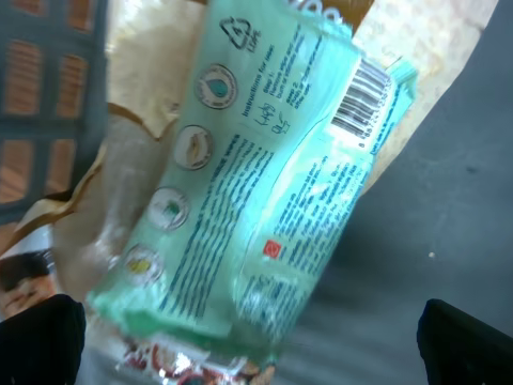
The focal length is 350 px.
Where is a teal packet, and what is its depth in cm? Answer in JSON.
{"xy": [210, 283], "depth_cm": 11.6}
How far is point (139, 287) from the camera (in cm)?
10.7
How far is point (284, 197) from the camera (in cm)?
11.7
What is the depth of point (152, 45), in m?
0.124
